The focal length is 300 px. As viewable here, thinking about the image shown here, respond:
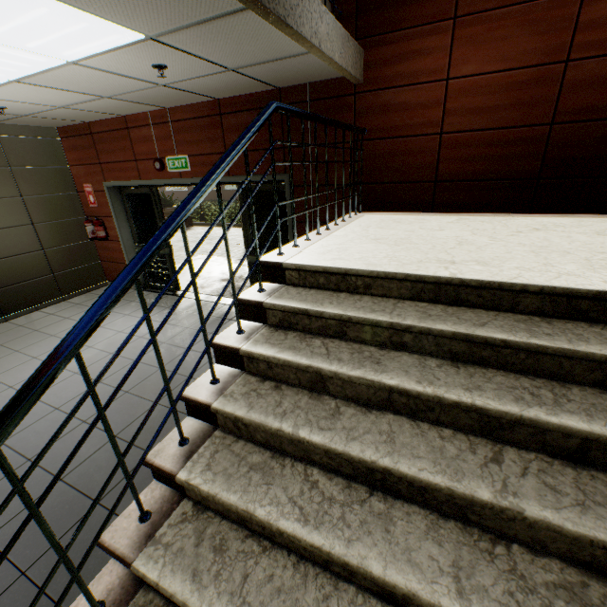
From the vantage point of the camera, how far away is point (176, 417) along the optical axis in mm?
1518

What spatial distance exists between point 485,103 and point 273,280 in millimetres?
2982

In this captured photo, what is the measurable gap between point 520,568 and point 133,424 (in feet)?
10.8

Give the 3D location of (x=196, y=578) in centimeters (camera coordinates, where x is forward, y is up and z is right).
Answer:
(120, -109, -42)

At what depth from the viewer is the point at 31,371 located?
4.12m

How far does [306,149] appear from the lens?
4086mm

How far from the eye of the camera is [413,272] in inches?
69.3

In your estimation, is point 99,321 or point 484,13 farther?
point 484,13

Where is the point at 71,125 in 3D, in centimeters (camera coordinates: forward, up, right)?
(577, 338, -441)

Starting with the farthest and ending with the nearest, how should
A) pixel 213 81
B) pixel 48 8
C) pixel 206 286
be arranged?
1. pixel 206 286
2. pixel 213 81
3. pixel 48 8

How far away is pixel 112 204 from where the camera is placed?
20.1 feet

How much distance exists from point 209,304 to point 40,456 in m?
5.03

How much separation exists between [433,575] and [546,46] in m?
4.16

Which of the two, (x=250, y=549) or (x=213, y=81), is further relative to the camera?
(x=213, y=81)

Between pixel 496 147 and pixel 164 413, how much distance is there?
4.56 m

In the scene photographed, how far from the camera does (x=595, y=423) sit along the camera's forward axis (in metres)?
1.15

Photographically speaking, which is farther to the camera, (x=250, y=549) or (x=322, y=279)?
(x=322, y=279)

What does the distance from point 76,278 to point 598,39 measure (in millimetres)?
8712

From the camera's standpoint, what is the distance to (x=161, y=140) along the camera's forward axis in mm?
5027

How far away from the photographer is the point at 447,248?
2.20 meters

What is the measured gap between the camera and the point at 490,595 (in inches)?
38.5

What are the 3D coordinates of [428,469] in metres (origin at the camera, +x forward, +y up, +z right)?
(1.20, -0.66, 0.49)

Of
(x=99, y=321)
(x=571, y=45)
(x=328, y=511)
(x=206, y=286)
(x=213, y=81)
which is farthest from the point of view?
(x=206, y=286)
